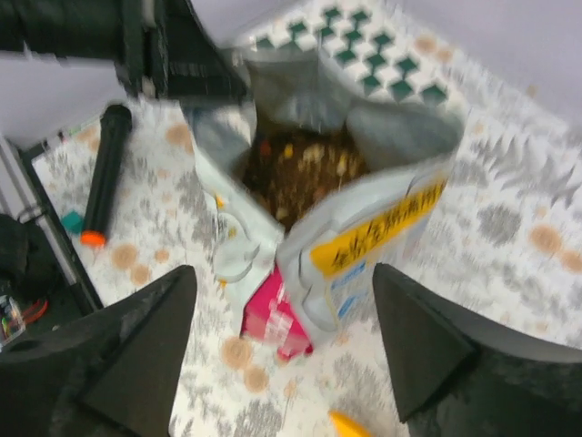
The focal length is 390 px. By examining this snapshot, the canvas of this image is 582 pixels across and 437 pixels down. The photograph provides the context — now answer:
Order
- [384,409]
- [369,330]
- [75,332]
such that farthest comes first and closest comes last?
[369,330], [384,409], [75,332]

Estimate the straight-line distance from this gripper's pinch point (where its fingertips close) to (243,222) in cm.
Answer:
12.5

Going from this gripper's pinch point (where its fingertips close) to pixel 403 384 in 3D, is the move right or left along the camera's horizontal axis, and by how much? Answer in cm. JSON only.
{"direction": "right", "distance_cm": 3.5}

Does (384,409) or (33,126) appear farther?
(33,126)

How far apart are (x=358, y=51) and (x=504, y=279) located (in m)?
0.447

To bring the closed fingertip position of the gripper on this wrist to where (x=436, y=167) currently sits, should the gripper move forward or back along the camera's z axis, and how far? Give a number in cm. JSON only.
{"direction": "forward", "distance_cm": 11.1}

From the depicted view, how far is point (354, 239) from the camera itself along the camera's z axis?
0.899 feet

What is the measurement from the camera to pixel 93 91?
2.384ft

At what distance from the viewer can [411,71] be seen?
2.190 ft

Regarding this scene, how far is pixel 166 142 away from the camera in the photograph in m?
0.644

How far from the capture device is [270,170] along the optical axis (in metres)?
0.375

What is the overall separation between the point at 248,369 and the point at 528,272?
0.375m

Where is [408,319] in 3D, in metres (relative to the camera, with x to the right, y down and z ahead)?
(0.032, 0.028, 0.108)

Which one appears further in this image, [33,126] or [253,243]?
[33,126]

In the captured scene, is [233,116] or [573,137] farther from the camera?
[573,137]

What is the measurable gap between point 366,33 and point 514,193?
38.4 centimetres

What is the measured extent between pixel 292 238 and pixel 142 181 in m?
0.447

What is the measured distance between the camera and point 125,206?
0.596m

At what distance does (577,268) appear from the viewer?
500 mm

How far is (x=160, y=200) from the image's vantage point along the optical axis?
0.595 metres

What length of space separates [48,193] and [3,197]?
76 mm

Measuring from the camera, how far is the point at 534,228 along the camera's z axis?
52.8 cm

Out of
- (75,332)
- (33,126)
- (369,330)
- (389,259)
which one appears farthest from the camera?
(33,126)

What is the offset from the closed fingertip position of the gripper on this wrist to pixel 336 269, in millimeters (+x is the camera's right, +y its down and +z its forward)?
(36, 18, 141)

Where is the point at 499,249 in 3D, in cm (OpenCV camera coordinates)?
(27.5, 4.1, 51.9)

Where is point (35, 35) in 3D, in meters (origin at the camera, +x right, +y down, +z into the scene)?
(-0.153, -0.109, 0.231)

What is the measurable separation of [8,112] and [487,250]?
789 millimetres
